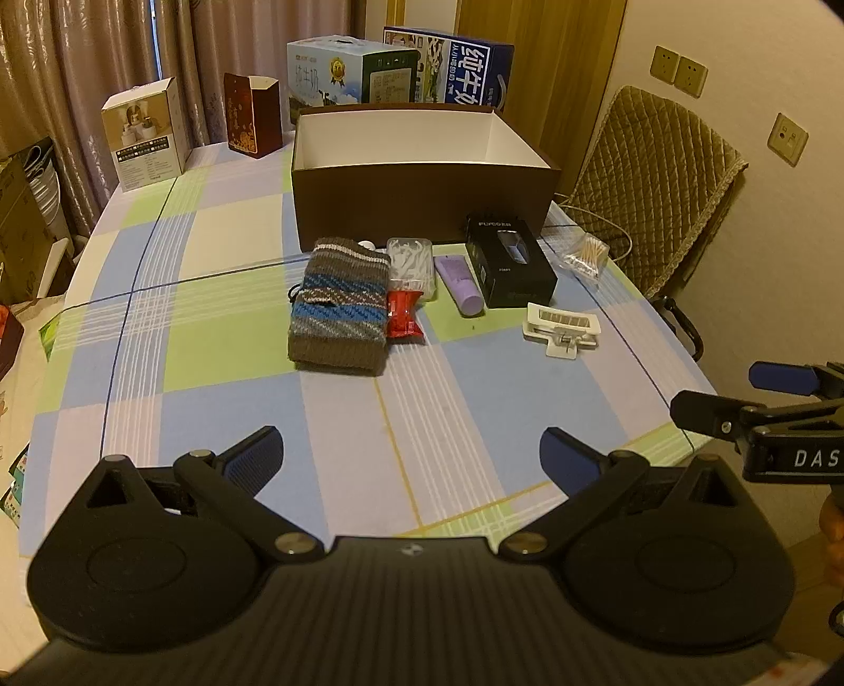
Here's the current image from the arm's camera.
I'm wondering how far the striped knitted pouch seen at column 338, row 320 is from the brown cardboard box seen at column 376, row 172.
Answer:
That's roughly 18.2 centimeters.
Wider than 4.9 centimeters? I mean the striped knitted pouch seen at column 338, row 320.
Answer:
Yes.
